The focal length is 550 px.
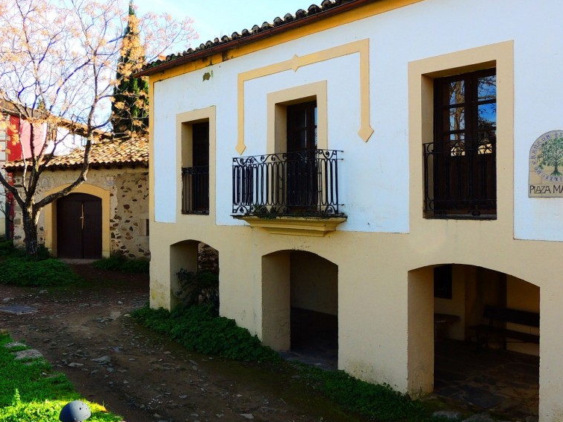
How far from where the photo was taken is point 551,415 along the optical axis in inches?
221

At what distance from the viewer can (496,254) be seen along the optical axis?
603 cm

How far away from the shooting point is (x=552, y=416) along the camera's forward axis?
220 inches

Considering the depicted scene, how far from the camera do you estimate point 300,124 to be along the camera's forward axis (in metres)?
8.73

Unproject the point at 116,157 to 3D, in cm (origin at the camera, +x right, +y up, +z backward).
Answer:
(-541, 175, -1772)

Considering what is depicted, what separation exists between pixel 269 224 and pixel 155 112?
4.51 m

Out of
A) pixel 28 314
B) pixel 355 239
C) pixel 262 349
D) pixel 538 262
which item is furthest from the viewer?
pixel 28 314

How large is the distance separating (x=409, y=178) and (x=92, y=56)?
10.3 metres

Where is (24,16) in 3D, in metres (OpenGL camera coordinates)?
(-6.63, 5.01, -13.82)

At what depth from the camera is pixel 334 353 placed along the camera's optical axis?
29.8 ft

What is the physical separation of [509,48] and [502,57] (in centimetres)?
11

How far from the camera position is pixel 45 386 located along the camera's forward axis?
21.0 feet

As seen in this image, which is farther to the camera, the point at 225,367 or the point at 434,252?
the point at 225,367

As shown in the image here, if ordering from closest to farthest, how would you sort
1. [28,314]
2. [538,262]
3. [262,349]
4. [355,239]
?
[538,262] < [355,239] < [262,349] < [28,314]

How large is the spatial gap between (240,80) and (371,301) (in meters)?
4.34

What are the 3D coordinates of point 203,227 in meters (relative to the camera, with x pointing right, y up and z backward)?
(-1.44, -0.29, -10.04)

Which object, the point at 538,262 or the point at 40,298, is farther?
the point at 40,298

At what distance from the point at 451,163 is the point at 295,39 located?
10.3ft

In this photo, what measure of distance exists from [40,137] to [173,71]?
1514cm

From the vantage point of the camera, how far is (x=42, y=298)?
13120 millimetres

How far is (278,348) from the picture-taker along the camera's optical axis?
9145 mm

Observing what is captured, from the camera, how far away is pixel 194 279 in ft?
35.7

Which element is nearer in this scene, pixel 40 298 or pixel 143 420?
pixel 143 420
